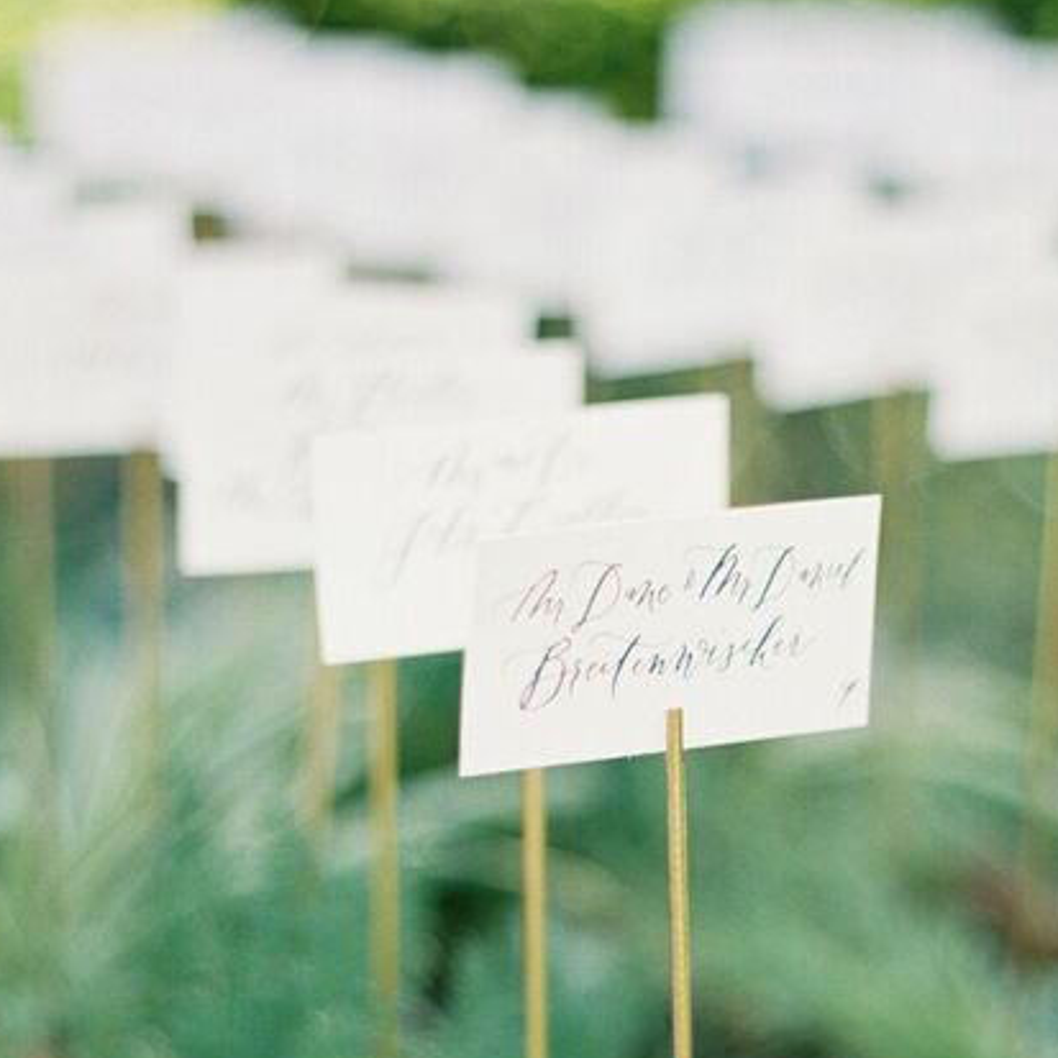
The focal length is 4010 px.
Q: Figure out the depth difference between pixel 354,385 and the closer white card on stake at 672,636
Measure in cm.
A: Approximately 17.3 centimeters
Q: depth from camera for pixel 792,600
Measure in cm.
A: Approximately 84.4 centimeters
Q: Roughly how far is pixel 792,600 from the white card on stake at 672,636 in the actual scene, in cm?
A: Approximately 2.8 centimeters
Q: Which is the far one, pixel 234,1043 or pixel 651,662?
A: Pixel 234,1043
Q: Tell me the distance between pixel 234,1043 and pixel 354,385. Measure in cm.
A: Approximately 17.7 centimeters
